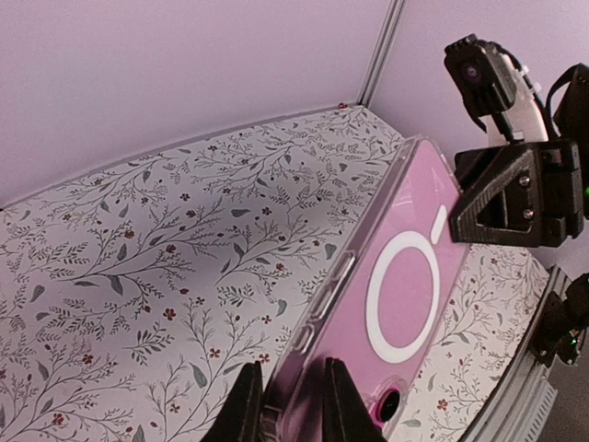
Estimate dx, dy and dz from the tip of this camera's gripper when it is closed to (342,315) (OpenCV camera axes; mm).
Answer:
(17, -19, 7)

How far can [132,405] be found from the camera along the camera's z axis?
0.946 feet

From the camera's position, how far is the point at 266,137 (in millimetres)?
671

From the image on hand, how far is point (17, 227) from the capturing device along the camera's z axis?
0.394 meters

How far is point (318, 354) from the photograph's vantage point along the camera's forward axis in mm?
91

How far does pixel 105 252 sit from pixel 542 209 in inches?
20.19

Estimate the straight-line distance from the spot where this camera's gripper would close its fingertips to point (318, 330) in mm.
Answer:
18

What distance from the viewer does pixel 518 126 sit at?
0.172 meters

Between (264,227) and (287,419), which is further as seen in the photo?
(264,227)

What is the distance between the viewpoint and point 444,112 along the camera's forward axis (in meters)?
0.726

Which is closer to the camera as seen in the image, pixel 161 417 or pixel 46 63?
pixel 161 417

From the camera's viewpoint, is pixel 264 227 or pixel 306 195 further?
pixel 306 195

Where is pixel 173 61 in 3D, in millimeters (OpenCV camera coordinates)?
(-213, -281, 493)

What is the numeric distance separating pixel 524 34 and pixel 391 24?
0.366 m

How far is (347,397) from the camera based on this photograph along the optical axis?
70mm

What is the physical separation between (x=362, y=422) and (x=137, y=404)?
0.349 m

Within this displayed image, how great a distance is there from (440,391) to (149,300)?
1.395 ft

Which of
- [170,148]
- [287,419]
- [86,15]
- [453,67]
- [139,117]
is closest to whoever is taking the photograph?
[287,419]

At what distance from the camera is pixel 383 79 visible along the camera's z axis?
2.775ft

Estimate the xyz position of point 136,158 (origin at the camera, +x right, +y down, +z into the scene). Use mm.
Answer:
(-301, -112, 553)

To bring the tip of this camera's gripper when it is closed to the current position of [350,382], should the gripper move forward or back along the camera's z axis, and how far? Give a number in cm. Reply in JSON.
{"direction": "back", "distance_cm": 1.7}

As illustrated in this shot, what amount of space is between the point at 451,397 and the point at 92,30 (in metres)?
0.767

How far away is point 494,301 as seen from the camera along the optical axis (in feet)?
1.603

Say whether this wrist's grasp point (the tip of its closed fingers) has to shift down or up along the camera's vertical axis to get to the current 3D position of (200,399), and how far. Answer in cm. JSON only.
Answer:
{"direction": "down", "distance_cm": 16.2}

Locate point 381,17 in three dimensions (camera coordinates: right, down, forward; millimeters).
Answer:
(244, -542, 712)

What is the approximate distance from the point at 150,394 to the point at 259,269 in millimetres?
233

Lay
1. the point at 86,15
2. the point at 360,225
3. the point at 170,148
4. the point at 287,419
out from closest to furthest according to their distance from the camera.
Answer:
the point at 287,419
the point at 360,225
the point at 86,15
the point at 170,148
